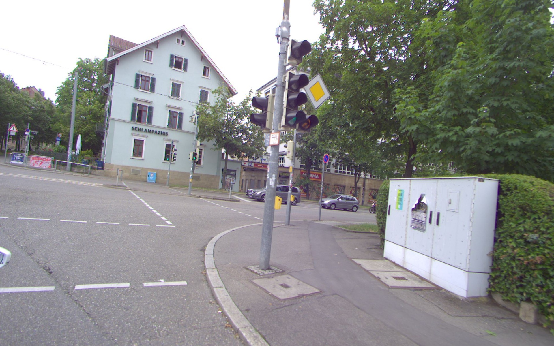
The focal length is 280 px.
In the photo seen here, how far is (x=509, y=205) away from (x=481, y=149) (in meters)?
1.33

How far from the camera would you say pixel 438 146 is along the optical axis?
18.3ft

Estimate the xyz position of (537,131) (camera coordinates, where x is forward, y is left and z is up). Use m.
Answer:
(5.20, -4.74, 0.86)

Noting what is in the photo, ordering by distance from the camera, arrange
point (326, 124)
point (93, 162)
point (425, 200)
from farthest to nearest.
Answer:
1. point (93, 162)
2. point (326, 124)
3. point (425, 200)

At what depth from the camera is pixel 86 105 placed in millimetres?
43576

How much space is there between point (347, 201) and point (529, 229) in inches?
911

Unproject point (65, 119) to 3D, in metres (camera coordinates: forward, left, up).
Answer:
(42.67, 31.85, 8.89)

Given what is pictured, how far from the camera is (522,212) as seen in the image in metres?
3.75

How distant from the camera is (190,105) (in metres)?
32.0

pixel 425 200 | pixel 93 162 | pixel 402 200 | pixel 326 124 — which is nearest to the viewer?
pixel 425 200

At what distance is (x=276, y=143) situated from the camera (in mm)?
4449

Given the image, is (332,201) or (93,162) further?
(93,162)

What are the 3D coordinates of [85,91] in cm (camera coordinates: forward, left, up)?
(4721, 3199, 1423)

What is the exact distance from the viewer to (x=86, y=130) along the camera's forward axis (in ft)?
137

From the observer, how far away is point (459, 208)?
4.33 metres

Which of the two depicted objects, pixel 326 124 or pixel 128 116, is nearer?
pixel 326 124

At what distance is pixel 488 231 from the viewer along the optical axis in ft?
13.4

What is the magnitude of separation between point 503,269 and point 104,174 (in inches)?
1250

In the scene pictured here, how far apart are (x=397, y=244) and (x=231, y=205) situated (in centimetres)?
1209

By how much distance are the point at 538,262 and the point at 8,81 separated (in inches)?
2527

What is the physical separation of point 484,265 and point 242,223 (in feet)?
23.8

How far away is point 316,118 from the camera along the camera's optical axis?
14.9 ft

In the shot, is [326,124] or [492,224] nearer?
[492,224]
